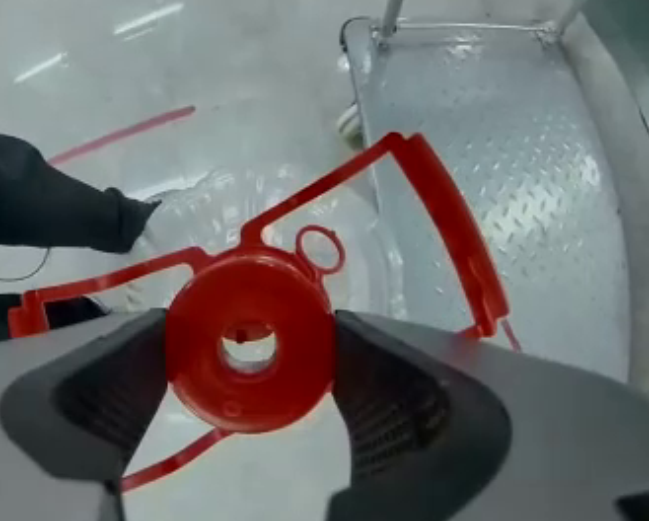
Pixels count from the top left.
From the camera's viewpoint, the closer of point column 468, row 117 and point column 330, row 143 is point column 468, row 117.
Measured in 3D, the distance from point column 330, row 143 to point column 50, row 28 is 47.3 in.
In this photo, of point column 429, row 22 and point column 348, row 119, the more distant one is point column 348, row 119.
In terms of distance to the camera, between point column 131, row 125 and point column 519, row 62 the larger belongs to point column 131, row 125.
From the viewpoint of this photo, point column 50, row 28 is 23.4 in away.
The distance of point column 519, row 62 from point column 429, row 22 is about 9.8 in.
